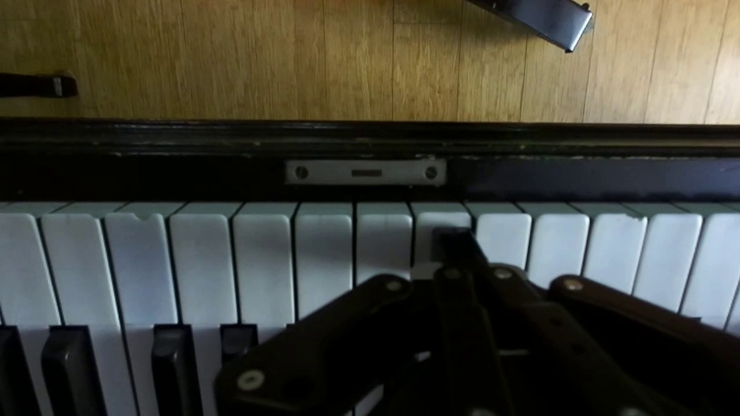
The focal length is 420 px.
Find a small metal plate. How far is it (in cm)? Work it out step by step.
Position in the image: (307, 172)
Opposite edges: (285, 172), (446, 172)
Size in the image = 446 − 285 = 161 px
Actual size ≈ 6.8 cm
Depth = focal length × actual size / size in the image = 420 × 6.8 / 161 = 17.7 cm
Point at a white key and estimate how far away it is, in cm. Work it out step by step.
Position in the image: (322, 218)
Opposite edges: (296, 260), (352, 260)
Size in the image = 352 − 296 = 56 px
Actual size ≈ 2.2 cm
Depth = focal length × actual size / size in the image = 420 × 2.2 / 56 = 16.5 cm
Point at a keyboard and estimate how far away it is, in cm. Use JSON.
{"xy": [119, 267], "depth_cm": 16.5}
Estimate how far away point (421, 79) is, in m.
0.860
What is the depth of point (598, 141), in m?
0.196
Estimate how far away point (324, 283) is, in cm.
17.2
